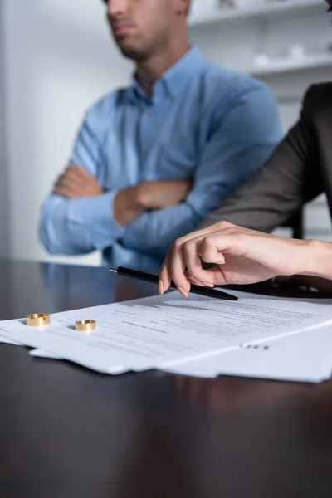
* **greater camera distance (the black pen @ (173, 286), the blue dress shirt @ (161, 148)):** the blue dress shirt
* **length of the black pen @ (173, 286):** 15 centimetres
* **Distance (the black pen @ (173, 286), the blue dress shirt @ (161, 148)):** 63 centimetres
